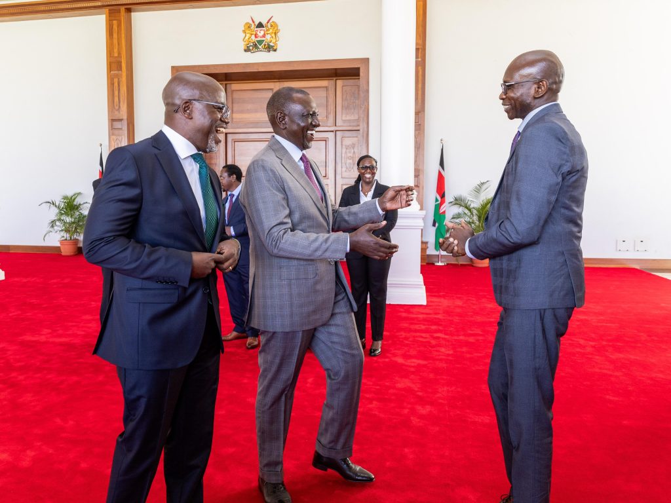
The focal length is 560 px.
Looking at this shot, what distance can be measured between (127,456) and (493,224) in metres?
1.51

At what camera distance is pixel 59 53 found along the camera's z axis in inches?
447

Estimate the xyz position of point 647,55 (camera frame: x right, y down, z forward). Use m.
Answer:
(5.24, -3.30, 9.36)

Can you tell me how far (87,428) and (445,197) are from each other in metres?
7.87

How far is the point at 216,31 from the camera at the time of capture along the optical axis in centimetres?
1047

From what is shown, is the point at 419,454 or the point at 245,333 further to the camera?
the point at 245,333

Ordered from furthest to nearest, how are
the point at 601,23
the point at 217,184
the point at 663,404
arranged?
the point at 601,23
the point at 663,404
the point at 217,184

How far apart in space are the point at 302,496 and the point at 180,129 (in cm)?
162

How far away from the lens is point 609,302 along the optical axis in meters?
6.58

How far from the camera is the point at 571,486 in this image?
8.13ft

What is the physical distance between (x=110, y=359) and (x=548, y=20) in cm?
980

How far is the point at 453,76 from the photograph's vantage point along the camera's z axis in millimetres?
9852

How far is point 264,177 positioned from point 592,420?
236 cm

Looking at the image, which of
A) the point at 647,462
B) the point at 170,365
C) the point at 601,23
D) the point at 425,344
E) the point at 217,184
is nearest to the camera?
the point at 170,365

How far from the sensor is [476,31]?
9.71 m

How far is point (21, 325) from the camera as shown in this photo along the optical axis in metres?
5.42

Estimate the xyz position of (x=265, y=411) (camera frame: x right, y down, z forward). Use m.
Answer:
(-0.30, 0.69, 2.40)

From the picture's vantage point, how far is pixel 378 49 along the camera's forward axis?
9.95 meters

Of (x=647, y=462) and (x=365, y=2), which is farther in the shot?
(x=365, y=2)

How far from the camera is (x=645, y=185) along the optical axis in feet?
31.5

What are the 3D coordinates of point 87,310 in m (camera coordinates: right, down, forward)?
(-2.75, 0.65, 6.19)

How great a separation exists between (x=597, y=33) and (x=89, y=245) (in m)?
9.94

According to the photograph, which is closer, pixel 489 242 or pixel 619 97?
pixel 489 242
